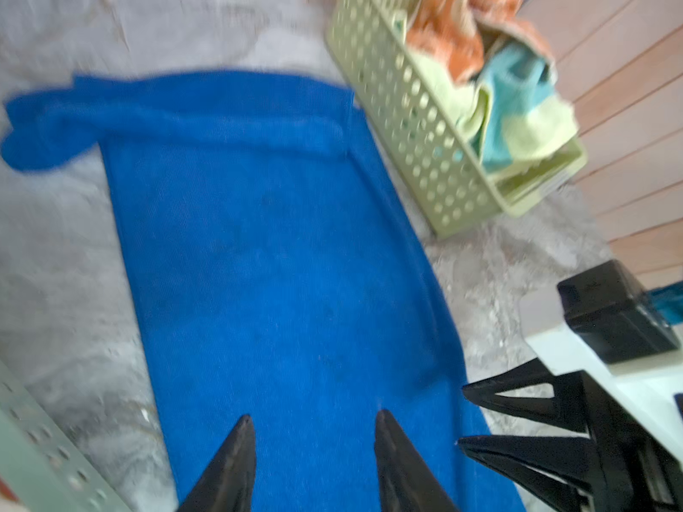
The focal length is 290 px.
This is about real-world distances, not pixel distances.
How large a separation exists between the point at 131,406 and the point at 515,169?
0.468 m

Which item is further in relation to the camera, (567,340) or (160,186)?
(160,186)

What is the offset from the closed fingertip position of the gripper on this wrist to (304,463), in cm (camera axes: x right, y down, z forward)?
(-1.8, 9.2, 11.7)

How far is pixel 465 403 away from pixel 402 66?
31.3 centimetres

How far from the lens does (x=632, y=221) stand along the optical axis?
550 mm

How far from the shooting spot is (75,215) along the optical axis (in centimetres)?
18.7

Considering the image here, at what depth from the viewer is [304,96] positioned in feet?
0.987

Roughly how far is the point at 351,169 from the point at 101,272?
24.1cm

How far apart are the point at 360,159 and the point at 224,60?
167 millimetres

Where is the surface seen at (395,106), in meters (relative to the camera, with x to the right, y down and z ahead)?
(0.055, -0.148, 0.314)

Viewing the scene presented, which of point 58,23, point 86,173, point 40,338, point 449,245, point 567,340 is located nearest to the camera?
point 567,340

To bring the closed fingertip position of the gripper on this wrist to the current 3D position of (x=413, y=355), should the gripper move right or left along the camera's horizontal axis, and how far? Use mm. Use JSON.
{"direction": "right", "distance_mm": 77}

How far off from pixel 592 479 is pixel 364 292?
6.95 inches

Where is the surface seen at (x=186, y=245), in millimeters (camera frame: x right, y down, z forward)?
(-122, -8, 215)

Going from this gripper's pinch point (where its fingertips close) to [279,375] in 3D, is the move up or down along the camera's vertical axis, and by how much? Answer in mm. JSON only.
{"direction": "down", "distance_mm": 34}

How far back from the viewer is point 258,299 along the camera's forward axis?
229mm

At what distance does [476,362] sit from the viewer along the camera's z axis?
31.7 centimetres

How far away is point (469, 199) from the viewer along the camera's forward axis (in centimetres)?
29.2

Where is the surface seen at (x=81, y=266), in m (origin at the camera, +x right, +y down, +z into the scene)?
(-0.178, 0.007, 0.180)

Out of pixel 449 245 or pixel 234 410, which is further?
pixel 449 245

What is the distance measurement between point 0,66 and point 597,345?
403 mm

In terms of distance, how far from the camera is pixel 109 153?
0.209 meters

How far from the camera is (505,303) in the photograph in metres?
0.366

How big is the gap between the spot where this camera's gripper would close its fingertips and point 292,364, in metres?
0.140

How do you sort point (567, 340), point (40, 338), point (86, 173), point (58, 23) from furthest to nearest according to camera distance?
point (58, 23), point (86, 173), point (40, 338), point (567, 340)

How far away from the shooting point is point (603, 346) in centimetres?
13.4

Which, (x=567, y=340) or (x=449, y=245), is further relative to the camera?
(x=449, y=245)
